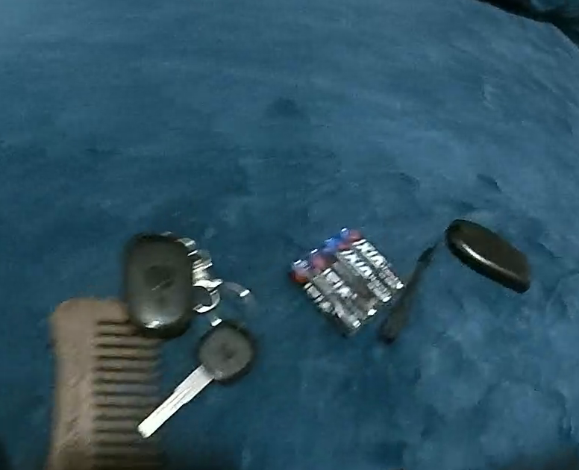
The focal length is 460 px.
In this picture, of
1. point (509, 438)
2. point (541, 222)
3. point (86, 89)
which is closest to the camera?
point (509, 438)

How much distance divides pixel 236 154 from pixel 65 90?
0.438 ft

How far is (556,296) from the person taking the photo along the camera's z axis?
0.291m

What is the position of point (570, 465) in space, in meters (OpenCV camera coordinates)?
(0.186, 0.124, 0.223)

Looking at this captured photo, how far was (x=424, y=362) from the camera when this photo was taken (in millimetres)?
234

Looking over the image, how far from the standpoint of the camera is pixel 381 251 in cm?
26.7

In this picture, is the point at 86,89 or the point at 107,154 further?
the point at 86,89

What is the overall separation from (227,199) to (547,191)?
28.1cm

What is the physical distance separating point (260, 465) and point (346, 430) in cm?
4.6

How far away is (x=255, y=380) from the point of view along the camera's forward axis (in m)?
0.206

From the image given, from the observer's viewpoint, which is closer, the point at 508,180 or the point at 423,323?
the point at 423,323

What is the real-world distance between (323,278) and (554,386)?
6.68 inches

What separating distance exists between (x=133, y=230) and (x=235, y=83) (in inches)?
5.84

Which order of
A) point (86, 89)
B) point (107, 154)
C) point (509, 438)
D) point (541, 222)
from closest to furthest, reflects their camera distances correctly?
1. point (509, 438)
2. point (107, 154)
3. point (86, 89)
4. point (541, 222)

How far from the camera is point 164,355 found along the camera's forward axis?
201 mm

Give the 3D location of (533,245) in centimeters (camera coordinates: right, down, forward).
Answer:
(18.4, -0.3, 31.1)

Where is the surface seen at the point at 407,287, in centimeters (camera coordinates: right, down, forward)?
(6.8, 2.7, 25.7)

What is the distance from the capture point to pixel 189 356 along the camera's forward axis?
0.671ft

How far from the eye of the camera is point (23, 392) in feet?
0.564

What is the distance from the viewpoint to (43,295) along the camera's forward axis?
7.92 inches

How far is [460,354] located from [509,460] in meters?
0.067

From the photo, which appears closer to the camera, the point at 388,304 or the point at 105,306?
the point at 105,306

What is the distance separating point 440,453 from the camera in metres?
0.207
